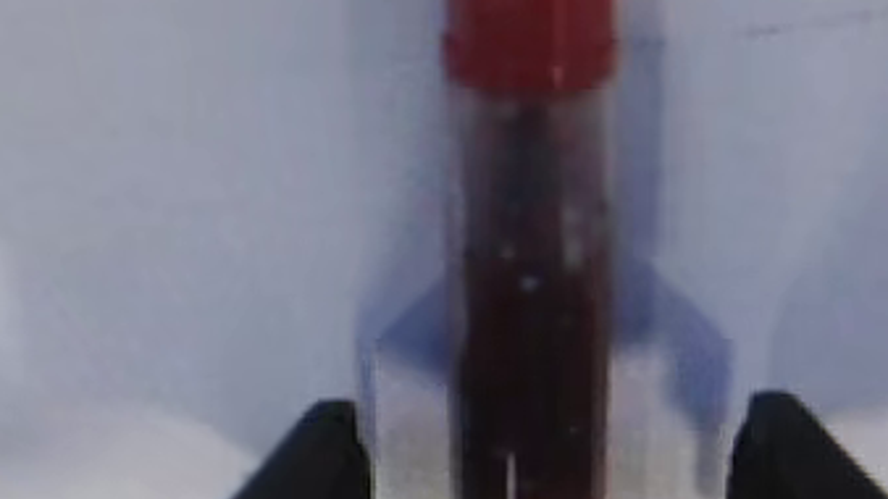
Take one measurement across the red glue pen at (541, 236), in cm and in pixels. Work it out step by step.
Actual span ≈ 1.3 cm
Edge pixels: (453, 236), (608, 236)
Span in the image = 608 − 453 = 155 px
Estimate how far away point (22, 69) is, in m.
0.111
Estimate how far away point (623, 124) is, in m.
0.112
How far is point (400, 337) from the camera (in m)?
0.122
